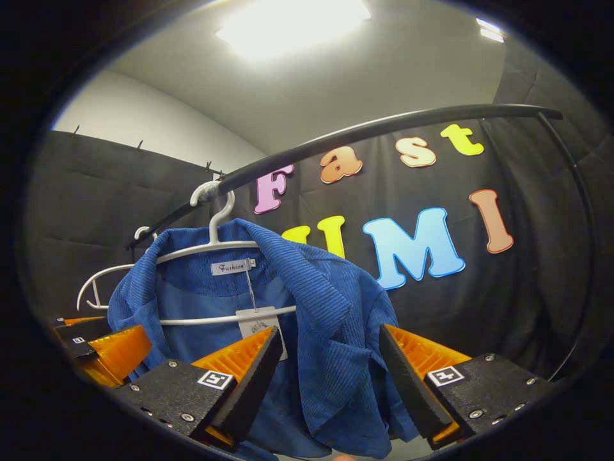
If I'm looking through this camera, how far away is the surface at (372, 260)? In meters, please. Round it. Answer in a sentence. In camera coordinates, the surface at (372, 260) has a depth of 0.72 m.
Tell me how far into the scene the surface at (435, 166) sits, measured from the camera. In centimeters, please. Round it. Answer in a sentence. The depth of the surface at (435, 166) is 74 cm.
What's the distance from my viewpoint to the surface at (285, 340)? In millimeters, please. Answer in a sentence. Looking through the camera, the surface at (285, 340) is about 223 mm away.
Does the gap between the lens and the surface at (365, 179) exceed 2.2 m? no
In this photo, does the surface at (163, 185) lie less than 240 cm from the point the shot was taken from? yes
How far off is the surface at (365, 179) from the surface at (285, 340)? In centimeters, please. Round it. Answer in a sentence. A straight line from the surface at (285, 340) to the surface at (365, 179) would be 84 cm long.
